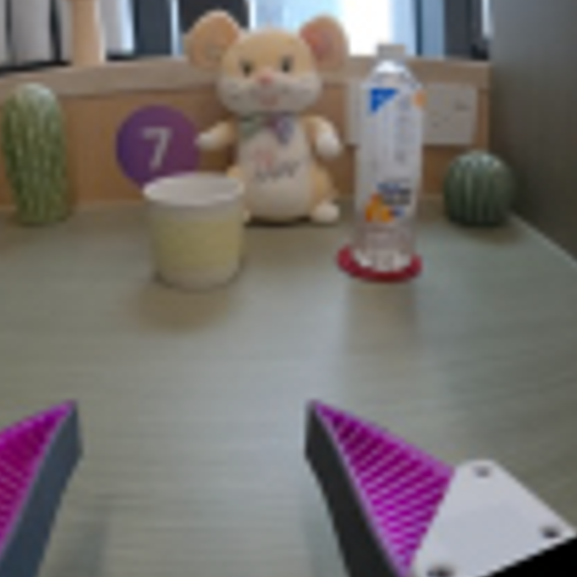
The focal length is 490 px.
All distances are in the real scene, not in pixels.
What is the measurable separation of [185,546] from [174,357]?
0.161 metres

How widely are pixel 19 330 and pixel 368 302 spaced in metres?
0.299

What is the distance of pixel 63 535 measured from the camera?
200mm

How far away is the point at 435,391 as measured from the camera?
317mm

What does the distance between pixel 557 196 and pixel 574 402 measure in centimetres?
32.7

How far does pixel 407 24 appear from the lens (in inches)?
47.46

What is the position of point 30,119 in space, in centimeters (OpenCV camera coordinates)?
(-30.7, -20.2, 50.0)

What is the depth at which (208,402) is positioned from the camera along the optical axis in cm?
30.4

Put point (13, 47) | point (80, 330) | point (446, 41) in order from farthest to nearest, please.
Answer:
point (446, 41), point (13, 47), point (80, 330)

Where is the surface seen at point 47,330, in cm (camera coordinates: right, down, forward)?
(-19.4, 3.9, 36.2)

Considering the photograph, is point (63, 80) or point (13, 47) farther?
point (13, 47)

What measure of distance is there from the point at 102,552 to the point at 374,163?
36.8 centimetres

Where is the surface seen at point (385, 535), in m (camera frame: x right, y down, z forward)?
(0.023, 0.053, 0.092)

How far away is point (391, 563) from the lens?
0.083 meters

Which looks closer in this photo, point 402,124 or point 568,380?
point 568,380

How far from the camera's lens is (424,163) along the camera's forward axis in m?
0.683

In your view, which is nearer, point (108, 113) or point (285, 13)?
point (108, 113)

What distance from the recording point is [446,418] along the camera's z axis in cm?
29.2

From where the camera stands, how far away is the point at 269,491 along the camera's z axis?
0.794 feet

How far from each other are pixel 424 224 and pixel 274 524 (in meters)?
0.460

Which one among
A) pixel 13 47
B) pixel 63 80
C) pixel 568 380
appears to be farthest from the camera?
pixel 13 47

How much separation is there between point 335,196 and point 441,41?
29.77 inches

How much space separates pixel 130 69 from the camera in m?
0.569
